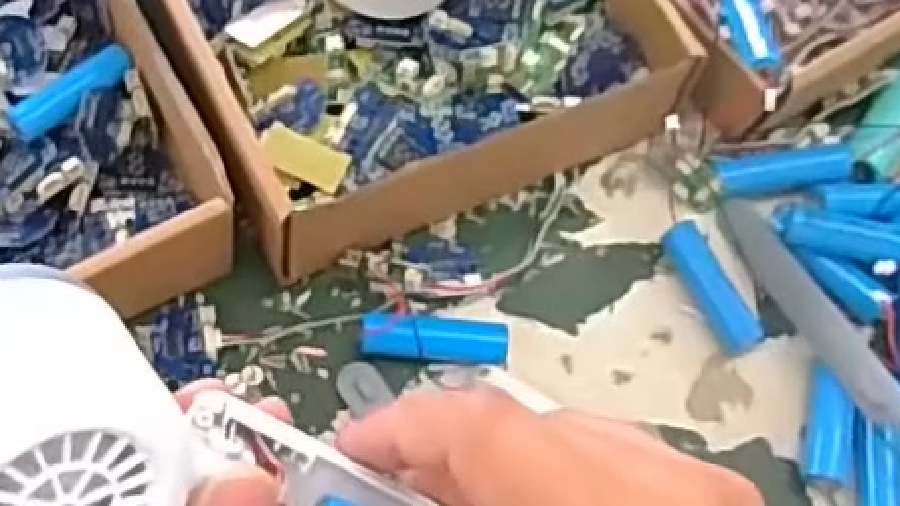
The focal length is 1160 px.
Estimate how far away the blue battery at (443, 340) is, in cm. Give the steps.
Endpoints: (359, 336), (509, 343)
Physical span ~ 5.2 cm
Span in the image = sqrt((509 - 359)**2 + (343 - 336)**2) = 150 px
Distance = focal length * physical span / span in the image = 1160 * 5.2 / 150 = 40.2 cm
